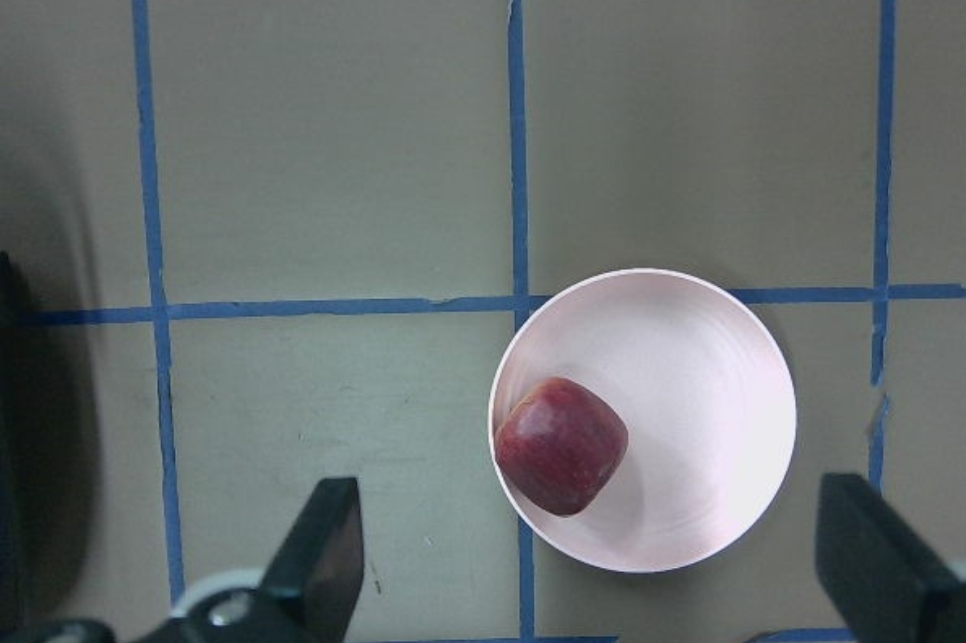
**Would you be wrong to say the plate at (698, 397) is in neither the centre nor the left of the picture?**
no

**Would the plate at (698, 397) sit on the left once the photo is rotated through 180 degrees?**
yes

